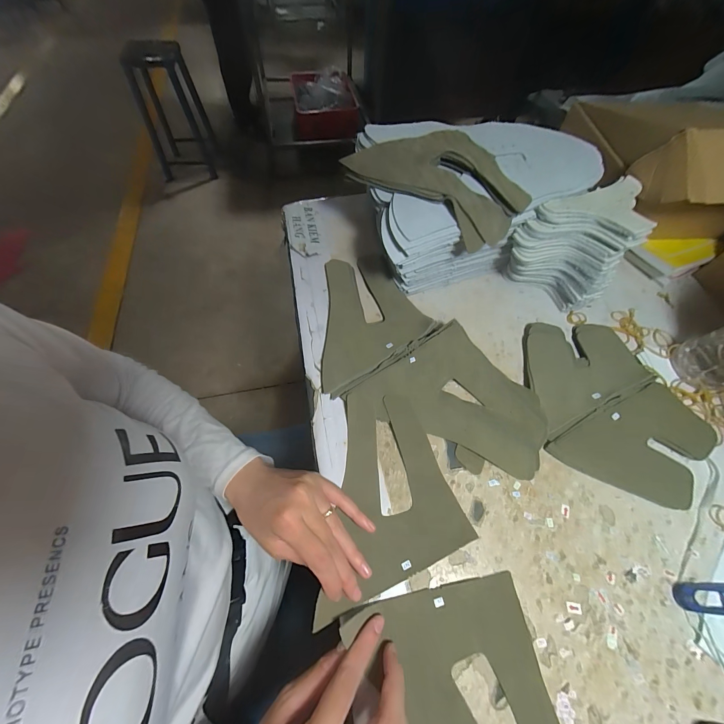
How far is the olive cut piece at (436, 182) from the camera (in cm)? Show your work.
Opposite edges: (361, 149), (502, 240)
True span ≈ 18.3 cm
Span in pixels = √((502 - 361)² + (240 - 149)²) = 168 px
Focal length ≈ 310 px
Distance = focal length · true span / span in pixels = 310 · 18.3 / 168 = 33.8 cm
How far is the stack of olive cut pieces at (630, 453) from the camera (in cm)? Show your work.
Opposite edges: (547, 444), (691, 504)
True span ≈ 15.8 cm
Span in pixels = √((691 - 547)² + (504 - 444)²) = 156 px
Distance = focal length · true span / span in pixels = 310 · 15.8 / 156 = 31.4 cm
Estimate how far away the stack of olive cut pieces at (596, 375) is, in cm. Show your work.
Opposite edges: (546, 439), (654, 376)
True span ≈ 14.3 cm
Span in pixels = √((654 - 546)² + (439 - 376)²) = 125 px
Distance = focal length · true span / span in pixels = 310 · 14.3 / 125 = 35.5 cm
